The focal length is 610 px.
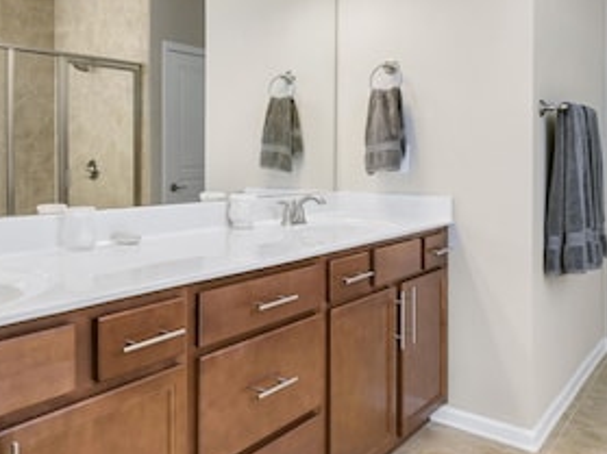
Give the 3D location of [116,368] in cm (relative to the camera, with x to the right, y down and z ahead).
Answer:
(-37, 27, 117)

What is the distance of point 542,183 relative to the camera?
105 inches

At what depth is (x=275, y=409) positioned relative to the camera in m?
1.66

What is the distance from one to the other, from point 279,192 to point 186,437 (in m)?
1.40

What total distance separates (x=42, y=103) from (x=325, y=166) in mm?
1491

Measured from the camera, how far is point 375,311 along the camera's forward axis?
213 cm

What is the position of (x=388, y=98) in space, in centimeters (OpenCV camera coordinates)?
(33, -54, 263)

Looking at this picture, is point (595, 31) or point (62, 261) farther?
point (595, 31)

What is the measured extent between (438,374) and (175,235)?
1.25 m

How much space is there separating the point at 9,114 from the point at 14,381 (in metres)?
0.85

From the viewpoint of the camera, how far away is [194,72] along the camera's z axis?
6.91 feet

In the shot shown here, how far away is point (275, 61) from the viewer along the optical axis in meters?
2.54

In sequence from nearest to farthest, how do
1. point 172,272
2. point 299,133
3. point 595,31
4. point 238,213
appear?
point 172,272, point 238,213, point 299,133, point 595,31

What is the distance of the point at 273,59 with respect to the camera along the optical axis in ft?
8.29

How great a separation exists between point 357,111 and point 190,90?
37.4 inches

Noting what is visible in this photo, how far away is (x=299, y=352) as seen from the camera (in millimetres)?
1747

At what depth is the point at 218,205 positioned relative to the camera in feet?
7.44

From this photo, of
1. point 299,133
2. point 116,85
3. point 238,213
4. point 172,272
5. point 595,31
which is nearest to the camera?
point 172,272

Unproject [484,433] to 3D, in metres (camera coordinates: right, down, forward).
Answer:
(0.66, 0.79, 2.70)

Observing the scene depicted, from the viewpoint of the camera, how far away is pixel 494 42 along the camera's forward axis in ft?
8.20

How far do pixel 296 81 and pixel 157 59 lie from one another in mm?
846

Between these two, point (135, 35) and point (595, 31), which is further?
point (595, 31)

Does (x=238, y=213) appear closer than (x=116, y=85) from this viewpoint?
No
